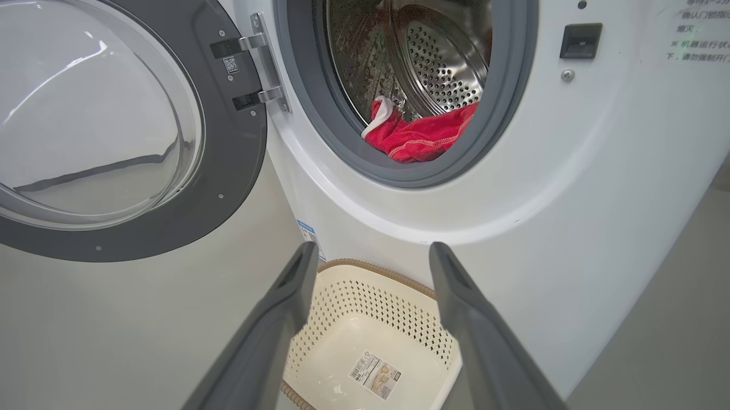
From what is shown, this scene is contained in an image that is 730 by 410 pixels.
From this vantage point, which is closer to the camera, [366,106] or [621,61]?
[621,61]

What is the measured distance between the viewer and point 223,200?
47.1 centimetres

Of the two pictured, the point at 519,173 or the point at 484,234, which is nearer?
the point at 519,173

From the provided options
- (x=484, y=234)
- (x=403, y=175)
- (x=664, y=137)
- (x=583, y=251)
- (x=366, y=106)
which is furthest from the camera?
(x=366, y=106)

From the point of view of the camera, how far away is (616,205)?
0.20 metres

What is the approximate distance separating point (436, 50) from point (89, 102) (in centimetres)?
58.3

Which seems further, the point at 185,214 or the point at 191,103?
the point at 185,214

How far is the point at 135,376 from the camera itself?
1.655 feet

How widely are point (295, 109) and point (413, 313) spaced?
1.261ft

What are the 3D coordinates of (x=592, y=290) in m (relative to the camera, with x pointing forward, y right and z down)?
(0.243, 0.205, 0.076)

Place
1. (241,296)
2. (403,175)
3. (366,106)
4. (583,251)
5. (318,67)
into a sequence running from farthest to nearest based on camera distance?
(241,296) > (366,106) > (318,67) > (403,175) > (583,251)

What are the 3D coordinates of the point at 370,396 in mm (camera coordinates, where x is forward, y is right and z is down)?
(425, 11, 296)

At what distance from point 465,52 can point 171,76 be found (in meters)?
0.52

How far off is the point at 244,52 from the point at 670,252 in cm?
50.6

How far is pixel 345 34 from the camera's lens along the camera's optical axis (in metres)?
0.46

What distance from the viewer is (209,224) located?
18.99 inches

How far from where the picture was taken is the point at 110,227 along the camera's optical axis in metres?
0.41

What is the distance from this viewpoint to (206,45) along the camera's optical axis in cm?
36.3

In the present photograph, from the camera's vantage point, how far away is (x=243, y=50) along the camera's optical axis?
0.39 meters

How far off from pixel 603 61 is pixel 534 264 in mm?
182

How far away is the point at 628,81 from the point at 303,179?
43.7 centimetres

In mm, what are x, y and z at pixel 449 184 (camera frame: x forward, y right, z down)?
(321, 100, -24)

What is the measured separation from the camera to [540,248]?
0.26 meters
